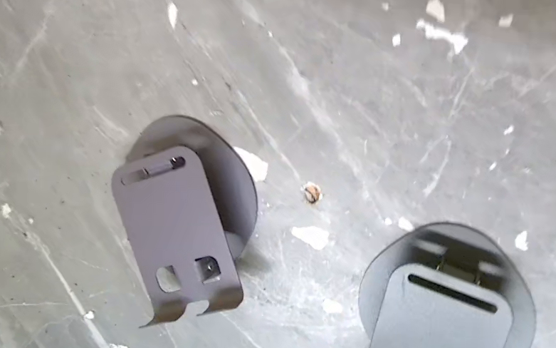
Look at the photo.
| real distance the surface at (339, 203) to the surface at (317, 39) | 7.6 centimetres |
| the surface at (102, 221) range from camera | 30.6 centimetres |
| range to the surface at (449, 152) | 22.0 centimetres |
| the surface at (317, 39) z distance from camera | 23.6 centimetres |
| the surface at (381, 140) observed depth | 23.1 centimetres |
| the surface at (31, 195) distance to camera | 32.4 centimetres |
